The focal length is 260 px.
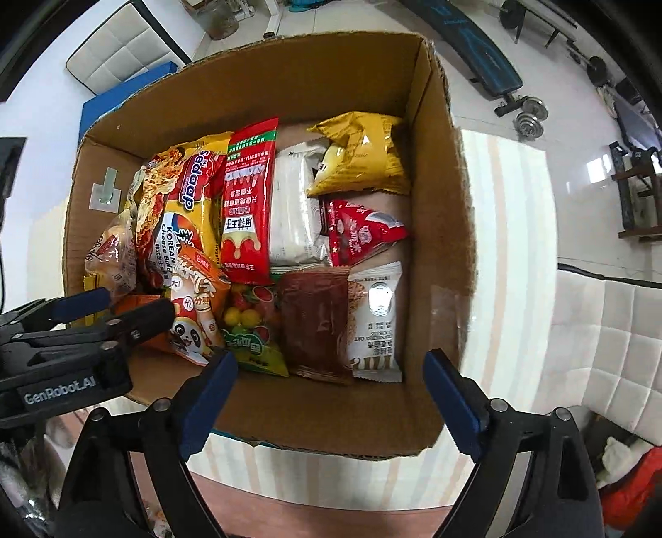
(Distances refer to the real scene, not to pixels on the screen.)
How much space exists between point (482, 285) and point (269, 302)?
18.6cm

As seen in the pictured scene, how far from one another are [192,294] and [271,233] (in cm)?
7.7

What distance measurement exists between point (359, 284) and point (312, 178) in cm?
8.8

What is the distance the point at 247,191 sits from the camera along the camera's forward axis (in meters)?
0.18

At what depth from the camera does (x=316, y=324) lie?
175 mm

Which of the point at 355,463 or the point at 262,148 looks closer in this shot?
the point at 262,148

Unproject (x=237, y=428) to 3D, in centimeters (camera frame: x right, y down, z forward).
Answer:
(-5.4, 9.2, 12.1)

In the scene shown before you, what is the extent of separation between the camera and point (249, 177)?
0.598 ft

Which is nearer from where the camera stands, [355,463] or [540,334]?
[540,334]

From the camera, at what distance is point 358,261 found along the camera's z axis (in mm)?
188

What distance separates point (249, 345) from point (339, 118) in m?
0.19

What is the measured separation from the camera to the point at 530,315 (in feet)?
0.64

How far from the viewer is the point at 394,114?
190 millimetres

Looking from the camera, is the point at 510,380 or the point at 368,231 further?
the point at 510,380

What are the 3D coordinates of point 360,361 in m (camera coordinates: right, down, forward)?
(0.023, 0.071, 0.188)

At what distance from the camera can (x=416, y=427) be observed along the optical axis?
12.4cm

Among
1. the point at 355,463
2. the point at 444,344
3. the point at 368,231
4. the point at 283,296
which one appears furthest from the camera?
the point at 355,463

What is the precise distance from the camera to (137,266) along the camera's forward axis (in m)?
0.21

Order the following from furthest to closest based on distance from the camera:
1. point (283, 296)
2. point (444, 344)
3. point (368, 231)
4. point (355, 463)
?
point (355, 463) > point (283, 296) > point (368, 231) > point (444, 344)

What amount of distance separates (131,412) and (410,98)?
530mm

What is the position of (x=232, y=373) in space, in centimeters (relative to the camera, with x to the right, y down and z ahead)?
(-4.4, 4.6, 10.1)

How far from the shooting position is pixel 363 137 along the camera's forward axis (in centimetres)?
15.6

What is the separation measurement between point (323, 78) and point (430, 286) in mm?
163
